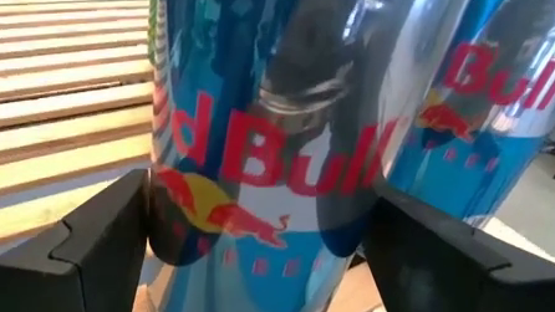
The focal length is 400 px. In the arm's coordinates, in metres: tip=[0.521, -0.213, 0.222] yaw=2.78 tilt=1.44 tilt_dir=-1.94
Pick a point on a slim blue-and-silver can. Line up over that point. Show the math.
Slim blue-and-silver can: pixel (248, 98)
Spot straight below the gripper: (238, 306)
Offset right in the image ≈ -0.009 m (measured parallel to the ground, though from here the point appears right of the landing spot)
Offset up in the image ≈ -0.026 m (measured parallel to the ground, though from here the point appears above the landing spot)
Image right, in the arm's axes = (cos(yaw), sin(yaw)) = (cos(2.78), sin(2.78)) = (-0.935, 0.354)
Image up, in the arm's axes = (-sin(yaw), cos(yaw)) = (-0.354, -0.935)
Move = offset right × image right + offset up × image up = -0.009 × (-0.935, 0.354) + (-0.026) × (-0.354, -0.935) = (0.018, 0.021) m
New position = tip + move = (0.521, -0.213) + (0.018, 0.021) = (0.539, -0.192) m
Length of the move = √(0.018² + 0.021²) = 0.028 m
Lined up to begin with (within 0.02 m)? 0.028 ≥ 0.02, so no
